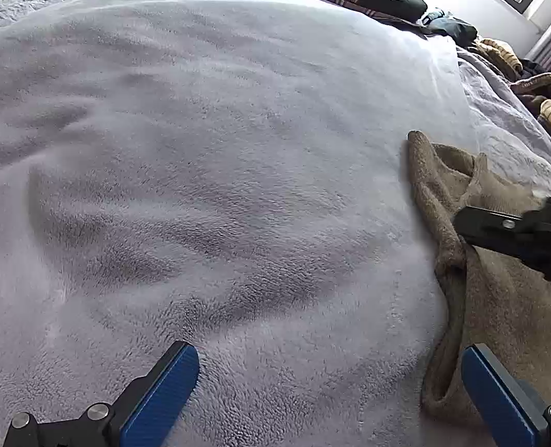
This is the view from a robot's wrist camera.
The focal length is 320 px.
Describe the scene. A soft, pale grey-lilac fabric covers most of the view, with a crumpled brown cloth lying on it at the right. Two gripper fingers with blue inner surfaces reach in from the bottom, and another dark, blurry part enters from the right. More fabric items sit in the background at the top right.
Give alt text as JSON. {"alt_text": "Gripper fingers above a soft grey-lilac blanket with a crumpled brown cloth on the right"}
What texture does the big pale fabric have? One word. Fuzzy
am i right that the spot at pixel [364, 48] is further from camera than the spot at pixel [281, 170] Yes.
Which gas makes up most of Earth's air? Nitrogen makes up most of Earth's air.
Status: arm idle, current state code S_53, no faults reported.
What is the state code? The state code is S_53.
